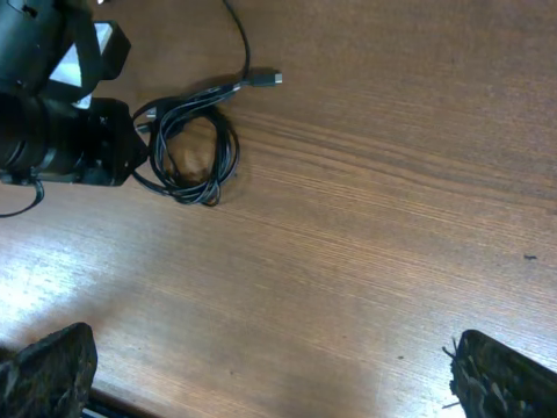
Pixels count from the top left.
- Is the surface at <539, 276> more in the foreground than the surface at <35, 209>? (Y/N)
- Y
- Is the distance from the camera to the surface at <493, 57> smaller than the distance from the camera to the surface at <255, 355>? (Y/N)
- Y
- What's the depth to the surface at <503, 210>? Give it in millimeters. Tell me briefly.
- Roughly 327 mm.
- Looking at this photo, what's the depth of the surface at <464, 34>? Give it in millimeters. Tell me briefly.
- Around 330 mm.
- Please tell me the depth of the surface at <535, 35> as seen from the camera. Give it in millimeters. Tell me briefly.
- It's roughly 316 mm from the lens.
